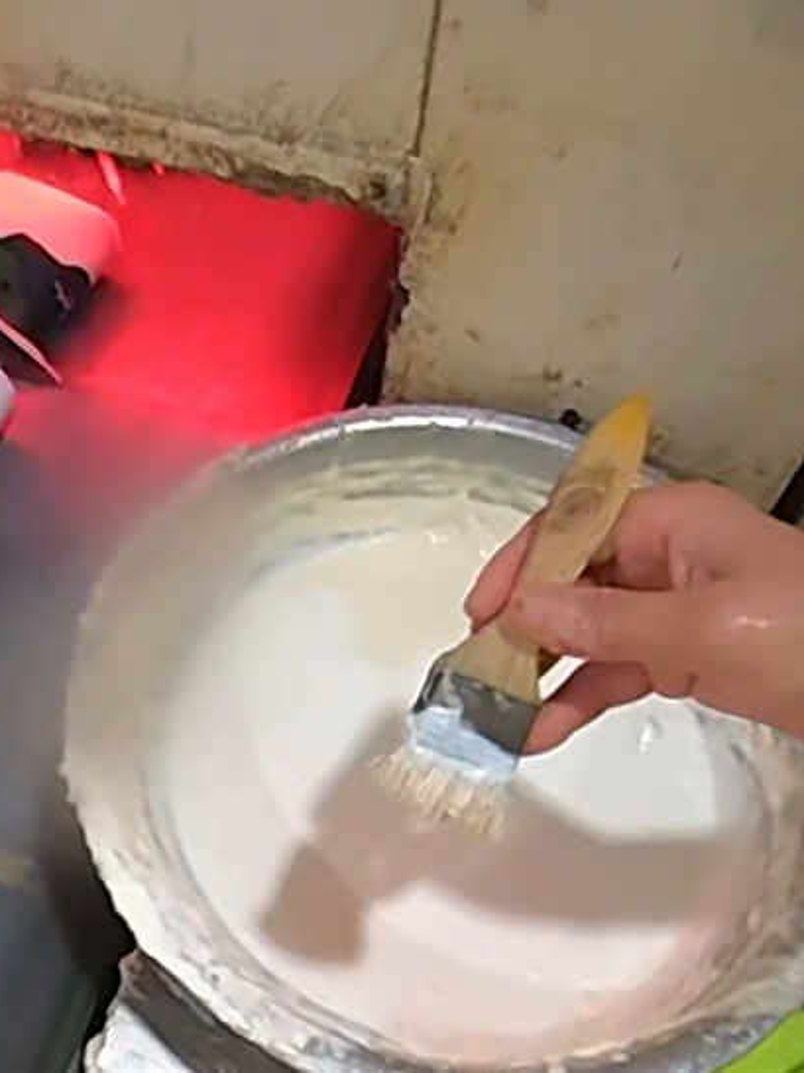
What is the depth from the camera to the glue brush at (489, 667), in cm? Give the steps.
Edges: (624, 400), (452, 822)
Actual span parallel to the image plane ≈ 14.0 cm
Span in pixels = √((624 - 452)² + (822 - 400)²) = 456 px
Focal length ≈ 1100 px
Depth = focal length · actual span / span in pixels = 1100 · 14.0 / 456 = 33.8 cm
